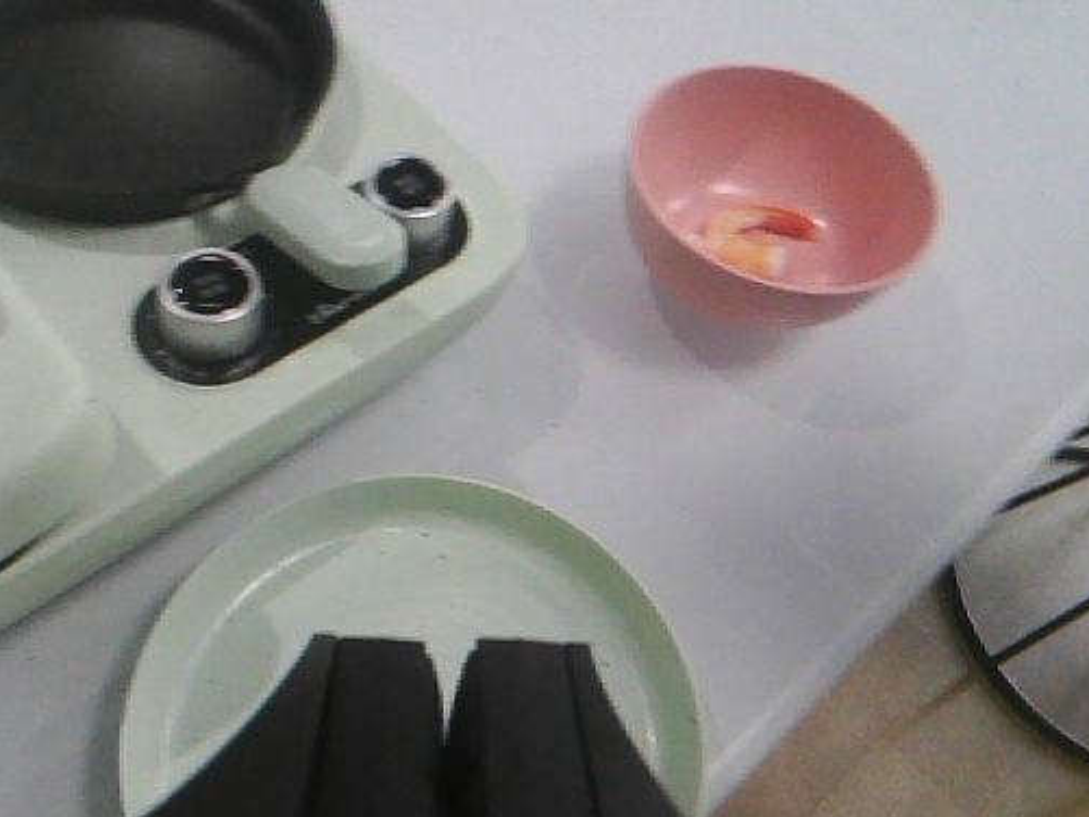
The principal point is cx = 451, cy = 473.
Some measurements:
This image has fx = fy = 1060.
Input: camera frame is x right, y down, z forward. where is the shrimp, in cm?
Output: (13.2, -11.1, 49.4)
